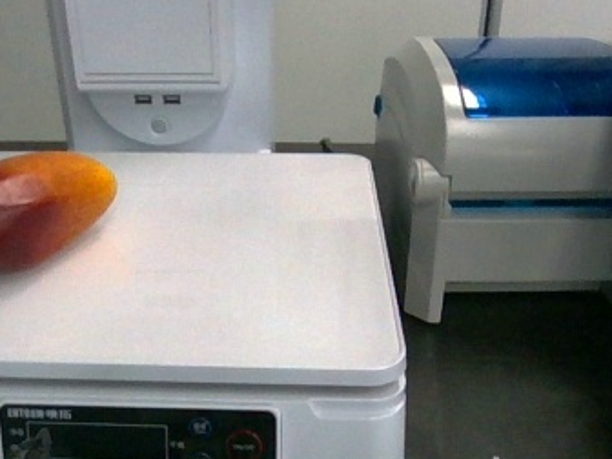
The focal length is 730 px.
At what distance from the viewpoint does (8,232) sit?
37.3cm

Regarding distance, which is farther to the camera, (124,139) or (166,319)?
(124,139)

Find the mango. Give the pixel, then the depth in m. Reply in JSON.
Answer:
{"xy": [15, 210], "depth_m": 0.375}

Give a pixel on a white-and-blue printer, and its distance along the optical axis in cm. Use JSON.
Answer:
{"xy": [534, 170], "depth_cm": 47.9}

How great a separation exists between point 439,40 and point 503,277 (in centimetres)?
18.6

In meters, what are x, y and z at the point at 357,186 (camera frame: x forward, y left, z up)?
(0.523, -0.036, 0.029)

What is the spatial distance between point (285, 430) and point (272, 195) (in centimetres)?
20.7

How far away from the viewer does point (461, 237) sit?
49.2cm

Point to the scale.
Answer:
[224,295]

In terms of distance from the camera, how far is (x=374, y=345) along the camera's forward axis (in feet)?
1.144

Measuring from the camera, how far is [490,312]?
542 millimetres

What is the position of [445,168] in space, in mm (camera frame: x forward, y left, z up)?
(475, -87, 38)

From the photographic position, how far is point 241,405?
33.4 centimetres

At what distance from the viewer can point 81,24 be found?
579 millimetres

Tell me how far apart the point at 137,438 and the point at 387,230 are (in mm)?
304

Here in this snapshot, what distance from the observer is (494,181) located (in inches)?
18.88

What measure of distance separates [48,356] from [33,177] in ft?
0.348

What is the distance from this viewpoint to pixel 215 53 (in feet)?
1.932

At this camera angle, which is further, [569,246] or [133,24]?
[133,24]

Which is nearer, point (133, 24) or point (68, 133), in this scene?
point (133, 24)
